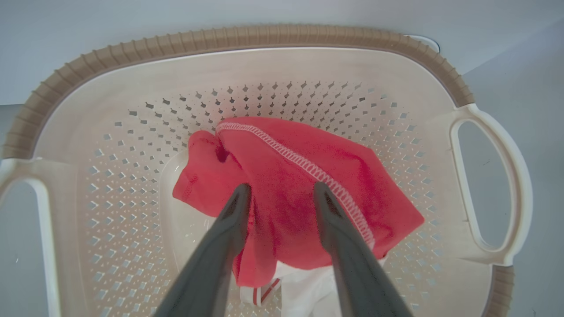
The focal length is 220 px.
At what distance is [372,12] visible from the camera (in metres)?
0.15

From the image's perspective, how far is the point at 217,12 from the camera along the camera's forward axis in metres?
0.14

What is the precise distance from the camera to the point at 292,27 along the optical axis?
0.512 feet

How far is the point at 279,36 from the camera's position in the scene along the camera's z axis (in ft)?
0.51

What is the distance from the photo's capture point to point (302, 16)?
152 millimetres
